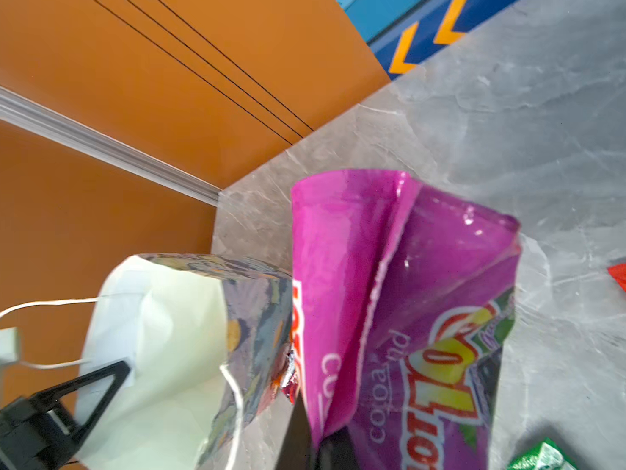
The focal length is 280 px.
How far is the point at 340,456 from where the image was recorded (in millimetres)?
64

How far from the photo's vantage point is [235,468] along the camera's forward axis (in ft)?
1.742

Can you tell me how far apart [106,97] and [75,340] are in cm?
47.9

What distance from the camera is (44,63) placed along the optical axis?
0.536 meters

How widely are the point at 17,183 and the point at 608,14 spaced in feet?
3.273

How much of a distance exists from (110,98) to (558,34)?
78.0 centimetres

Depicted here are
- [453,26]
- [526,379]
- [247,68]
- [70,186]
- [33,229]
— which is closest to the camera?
[526,379]

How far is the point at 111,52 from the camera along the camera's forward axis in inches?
20.23

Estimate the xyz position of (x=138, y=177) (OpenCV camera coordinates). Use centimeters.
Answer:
(-47.2, -14.4, 77.6)

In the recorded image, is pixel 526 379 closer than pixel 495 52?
Yes

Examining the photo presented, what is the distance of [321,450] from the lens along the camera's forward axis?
69 mm

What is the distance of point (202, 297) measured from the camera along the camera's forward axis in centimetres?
39.2

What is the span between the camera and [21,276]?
56.9 centimetres

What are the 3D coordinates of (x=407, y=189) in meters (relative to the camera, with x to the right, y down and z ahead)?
(0.025, -0.012, 0.076)

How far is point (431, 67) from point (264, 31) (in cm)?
28.6

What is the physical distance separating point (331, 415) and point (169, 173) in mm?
881

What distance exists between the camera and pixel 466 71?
1.404 ft

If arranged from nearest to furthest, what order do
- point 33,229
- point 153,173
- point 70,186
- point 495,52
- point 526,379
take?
point 526,379, point 495,52, point 33,229, point 70,186, point 153,173

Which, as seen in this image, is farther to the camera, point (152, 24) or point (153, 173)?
point (153, 173)

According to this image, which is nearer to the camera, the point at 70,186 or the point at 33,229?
the point at 33,229

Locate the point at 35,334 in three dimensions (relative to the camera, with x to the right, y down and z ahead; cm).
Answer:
(-54.2, 18.1, 56.4)

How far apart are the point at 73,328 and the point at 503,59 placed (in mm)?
900

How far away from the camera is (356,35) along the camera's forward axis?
0.482m
